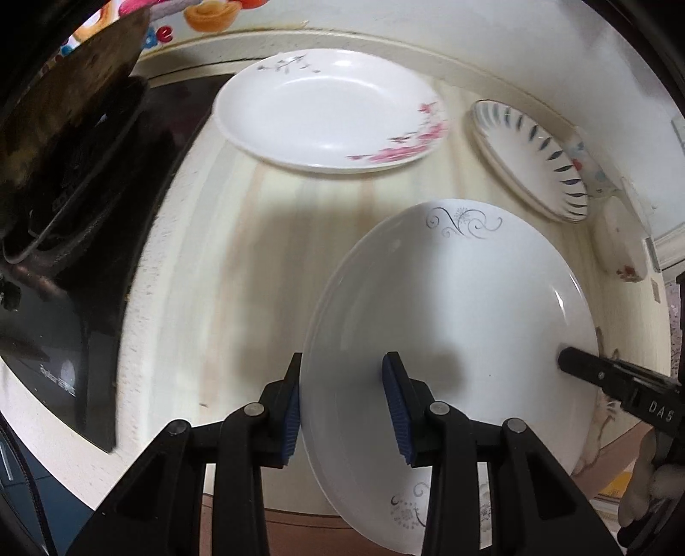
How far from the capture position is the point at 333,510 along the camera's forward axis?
12.7cm

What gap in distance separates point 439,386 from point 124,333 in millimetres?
213

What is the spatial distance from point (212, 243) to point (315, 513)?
0.199m

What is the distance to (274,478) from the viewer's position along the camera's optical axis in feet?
0.425

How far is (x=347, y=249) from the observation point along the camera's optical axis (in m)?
0.174

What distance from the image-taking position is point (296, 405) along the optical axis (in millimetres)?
86

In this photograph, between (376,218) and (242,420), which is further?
(376,218)

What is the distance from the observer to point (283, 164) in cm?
16.6

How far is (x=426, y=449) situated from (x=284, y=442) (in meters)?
0.041

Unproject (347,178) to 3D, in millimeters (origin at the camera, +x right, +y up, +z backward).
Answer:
(3, 86, -191)

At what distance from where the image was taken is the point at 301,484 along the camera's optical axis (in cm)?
13.1

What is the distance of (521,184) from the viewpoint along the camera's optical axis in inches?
7.36

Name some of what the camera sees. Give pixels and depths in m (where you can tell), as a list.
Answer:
- large white plate (450, 325): 0.137 m
- black stove (86, 257)

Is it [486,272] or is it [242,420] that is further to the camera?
[486,272]

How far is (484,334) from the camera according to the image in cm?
13.8

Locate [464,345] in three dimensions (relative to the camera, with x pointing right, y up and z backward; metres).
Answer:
(0.068, -0.032, -0.136)

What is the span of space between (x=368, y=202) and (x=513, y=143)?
0.240m

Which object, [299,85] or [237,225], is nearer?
[237,225]
